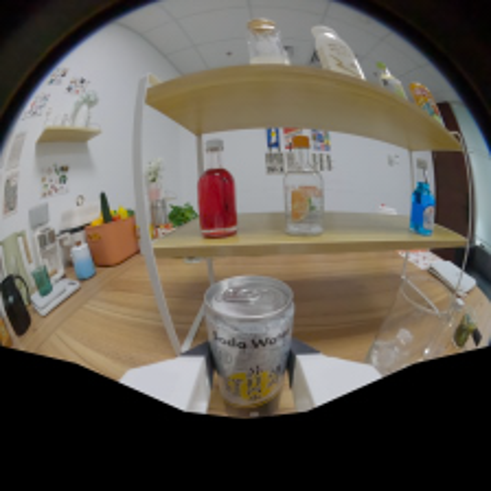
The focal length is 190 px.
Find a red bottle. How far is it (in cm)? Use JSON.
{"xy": [215, 187], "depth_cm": 17.0}
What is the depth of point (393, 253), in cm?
52.2
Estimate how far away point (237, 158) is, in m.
1.82
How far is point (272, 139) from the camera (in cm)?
172.3
